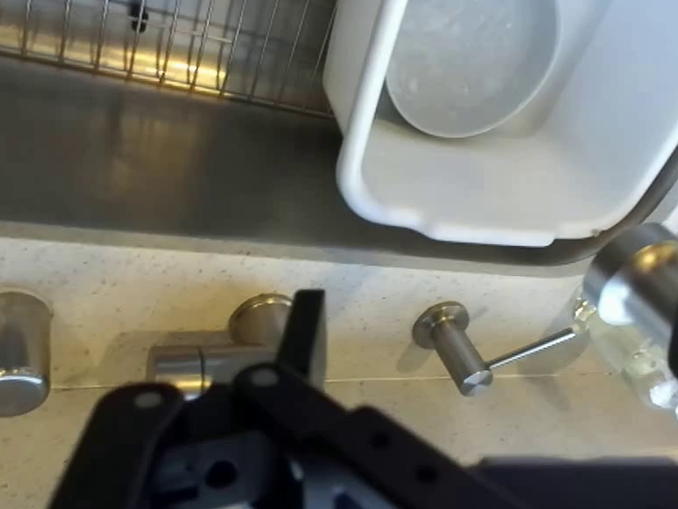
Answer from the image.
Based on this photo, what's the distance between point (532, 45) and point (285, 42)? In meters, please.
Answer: 0.233 meters
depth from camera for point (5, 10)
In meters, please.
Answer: 0.527 meters
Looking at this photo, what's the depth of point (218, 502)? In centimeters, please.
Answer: 11.9 centimeters
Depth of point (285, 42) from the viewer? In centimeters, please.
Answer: 60.9 centimeters
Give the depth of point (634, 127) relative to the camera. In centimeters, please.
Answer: 58.9 centimeters
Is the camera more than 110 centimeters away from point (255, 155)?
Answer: No
